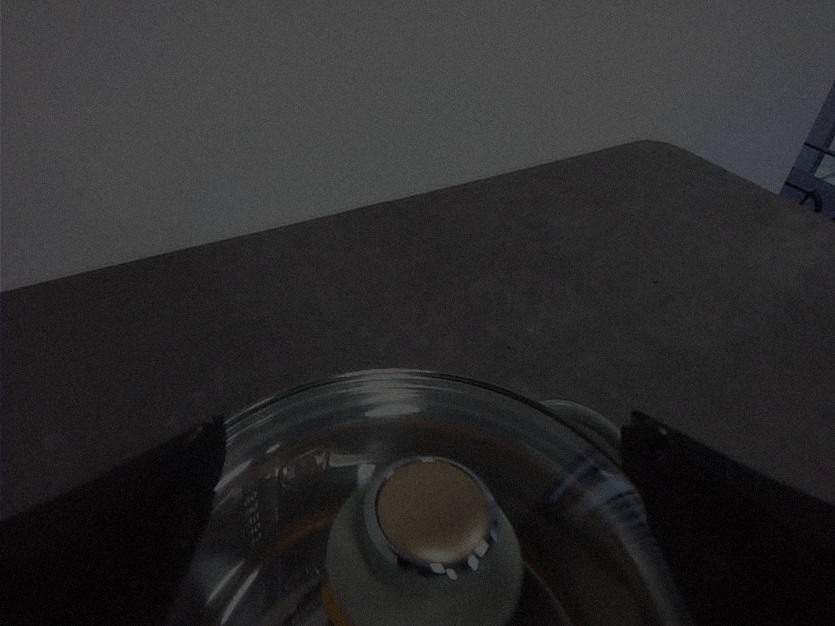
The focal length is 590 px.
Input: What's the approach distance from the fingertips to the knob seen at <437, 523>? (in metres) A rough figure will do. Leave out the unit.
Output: 0.05
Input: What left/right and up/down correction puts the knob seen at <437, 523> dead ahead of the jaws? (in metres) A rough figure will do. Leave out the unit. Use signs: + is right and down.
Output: 0.00, 0.06
